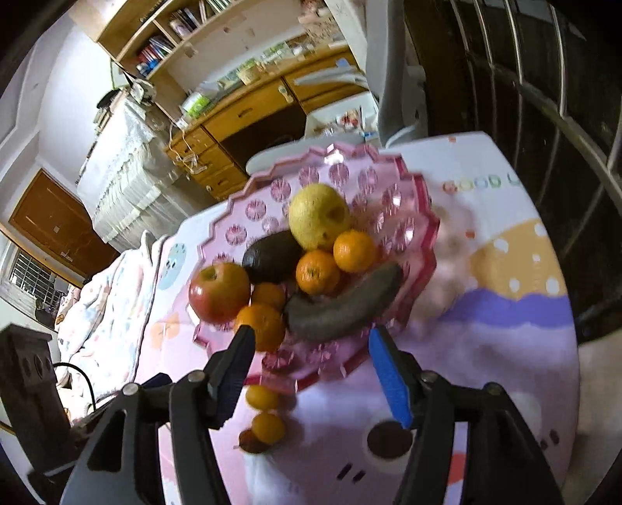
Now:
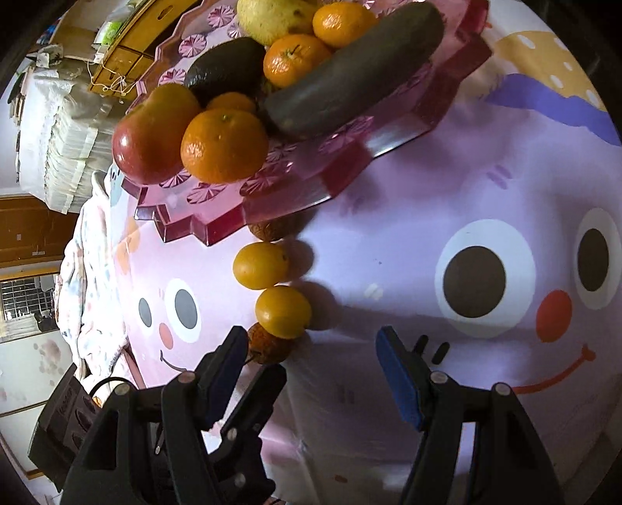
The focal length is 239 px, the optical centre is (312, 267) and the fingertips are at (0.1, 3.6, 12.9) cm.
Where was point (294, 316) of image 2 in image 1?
[274, 432]
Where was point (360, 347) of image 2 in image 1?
[310, 461]
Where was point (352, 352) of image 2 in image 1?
[305, 463]
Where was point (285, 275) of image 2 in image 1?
[275, 408]
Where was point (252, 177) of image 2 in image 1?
[271, 352]
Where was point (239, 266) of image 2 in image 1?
[250, 393]
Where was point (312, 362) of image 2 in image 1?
[277, 462]
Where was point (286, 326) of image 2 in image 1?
[267, 436]
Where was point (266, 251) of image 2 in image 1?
[268, 391]
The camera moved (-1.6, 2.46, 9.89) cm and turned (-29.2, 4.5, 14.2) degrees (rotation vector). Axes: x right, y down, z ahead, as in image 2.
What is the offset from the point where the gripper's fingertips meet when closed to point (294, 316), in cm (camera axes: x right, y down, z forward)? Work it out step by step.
Match in image 1: (274, 432)
Lens distortion: too large to triangulate
Depth ≈ 13.4 cm
Right of the camera = (x - centre x) · depth / focal length = (294 - 312) · 13.4 / 239 = -1.0 cm
Down from the camera = (y - centre y) · depth / focal length = (316 - 267) · 13.4 / 239 = 2.7 cm
Offset = (right, down, depth) - fingertips = (-1.0, 2.7, 13.4) - (0.1, 3.6, 12.9) = (-1.1, -0.9, 0.5) cm
If I closed now, would that point be between the fingertips? maybe
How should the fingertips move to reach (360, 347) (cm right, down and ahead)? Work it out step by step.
Match in image 1: (310, 461)
Lens distortion: too large to triangulate
Depth ≈ 14.4 cm
Right of the camera ≈ 3.1 cm
Down from the camera ≈ 5.1 cm
Offset = (right, down, depth) - fingertips = (3.1, 5.1, 14.4) - (0.1, 3.6, 12.9) = (3.0, 1.5, 1.5) cm
If I closed now, would that point be between the fingertips? maybe
